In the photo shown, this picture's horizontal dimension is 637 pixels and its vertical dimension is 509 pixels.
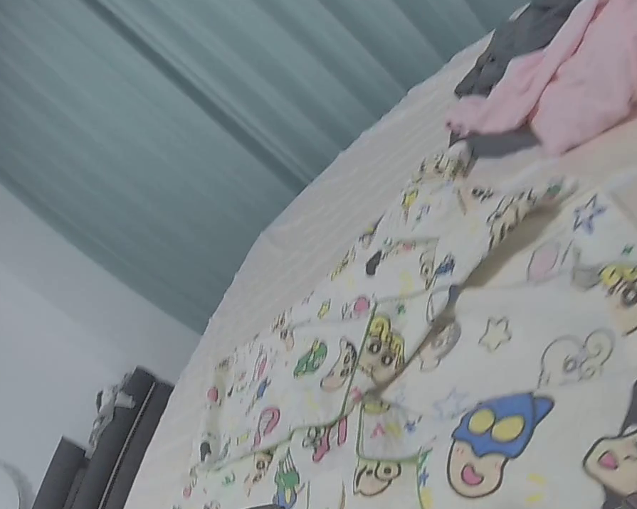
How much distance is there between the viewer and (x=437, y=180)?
36.6cm

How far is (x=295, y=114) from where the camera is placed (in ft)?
5.520

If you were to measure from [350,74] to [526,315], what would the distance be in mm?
1546

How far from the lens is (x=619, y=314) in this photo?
0.118m

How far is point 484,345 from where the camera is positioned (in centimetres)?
19.3

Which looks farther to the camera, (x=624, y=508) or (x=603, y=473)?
(x=603, y=473)

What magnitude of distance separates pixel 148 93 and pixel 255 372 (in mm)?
1738

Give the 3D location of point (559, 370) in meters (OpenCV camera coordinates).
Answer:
(0.107, 0.051, 0.137)

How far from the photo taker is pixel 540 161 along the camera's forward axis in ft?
0.884

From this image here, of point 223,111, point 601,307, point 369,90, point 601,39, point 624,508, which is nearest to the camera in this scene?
point 624,508

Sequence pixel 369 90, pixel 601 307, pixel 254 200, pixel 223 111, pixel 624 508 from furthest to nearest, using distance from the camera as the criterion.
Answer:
pixel 254 200 > pixel 223 111 > pixel 369 90 > pixel 601 307 > pixel 624 508

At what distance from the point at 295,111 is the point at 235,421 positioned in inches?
58.11

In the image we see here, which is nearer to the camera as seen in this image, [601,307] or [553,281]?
[601,307]

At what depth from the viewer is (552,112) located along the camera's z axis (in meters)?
0.253

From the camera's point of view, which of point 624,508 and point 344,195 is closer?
point 624,508

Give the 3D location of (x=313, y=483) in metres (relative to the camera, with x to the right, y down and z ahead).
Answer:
(-0.012, 0.158, 0.233)

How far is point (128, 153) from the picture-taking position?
1999 millimetres

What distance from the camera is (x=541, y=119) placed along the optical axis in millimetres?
266

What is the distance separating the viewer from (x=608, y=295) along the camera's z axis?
12.8 centimetres

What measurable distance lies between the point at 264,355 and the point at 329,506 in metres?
0.314

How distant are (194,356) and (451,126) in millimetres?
1045

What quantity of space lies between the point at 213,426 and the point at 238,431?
9.7cm

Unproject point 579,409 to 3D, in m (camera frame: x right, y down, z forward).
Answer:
(0.089, 0.053, 0.099)
